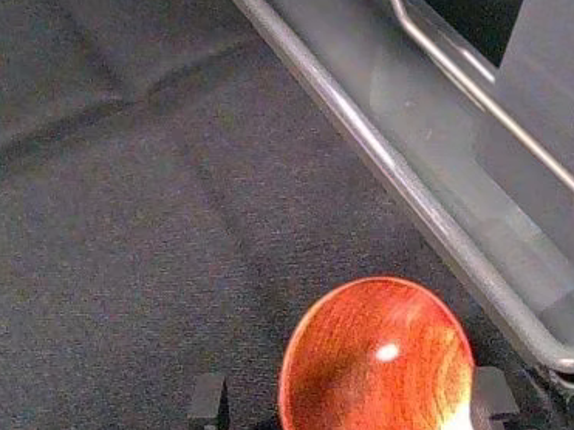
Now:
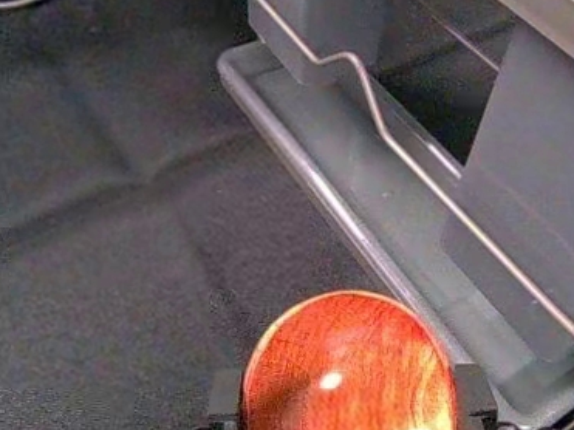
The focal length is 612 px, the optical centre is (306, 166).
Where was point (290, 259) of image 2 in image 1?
[299, 177]
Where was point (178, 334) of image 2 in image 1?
[176, 263]
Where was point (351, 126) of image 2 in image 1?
[370, 29]
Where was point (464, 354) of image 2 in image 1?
[499, 280]
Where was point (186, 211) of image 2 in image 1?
[182, 127]
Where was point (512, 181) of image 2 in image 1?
[566, 68]
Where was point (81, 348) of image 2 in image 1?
[69, 280]
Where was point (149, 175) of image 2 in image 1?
[141, 89]
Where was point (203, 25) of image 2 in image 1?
out of view
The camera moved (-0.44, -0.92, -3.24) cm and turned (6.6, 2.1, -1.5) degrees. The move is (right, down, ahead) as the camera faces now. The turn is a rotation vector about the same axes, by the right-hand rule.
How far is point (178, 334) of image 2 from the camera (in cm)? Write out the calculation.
Same point in image 1: (176, 263)
Lens distortion: small
Corrected for the turn = (176, 263) rotated by (-6.6, -2.1, 1.5) degrees = (145, 334)
Shift in x = 145 - 178 = -33 px
Pixels from centre = 145 - 306 = -161 px
Depth = (focal length * move right - pixels from centre * move ahead) / shift = (612 * (-0.44) - (-161) * (-3.24)) / (-33) = (-269.28 - 521.64) / (-33) = -790.92 / (-33) = 24.0 cm
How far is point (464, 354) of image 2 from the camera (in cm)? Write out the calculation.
Same point in image 1: (499, 280)
Lens distortion: small
Corrected for the turn = (499, 280) rotated by (-6.6, -2.1, 1.5) degrees = (476, 358)
Shift in x = 476 - 464 = 12 px
Pixels from centre = 476 - 306 = 170 px
Depth = (focal length * move right - pixels from centre * move ahead) / shift = (612 * (-0.44) - 170 * (-3.24)) / 12 = (-269.28 - (-550.8)) / 12 = 281.52 / 12 = 23.5 cm
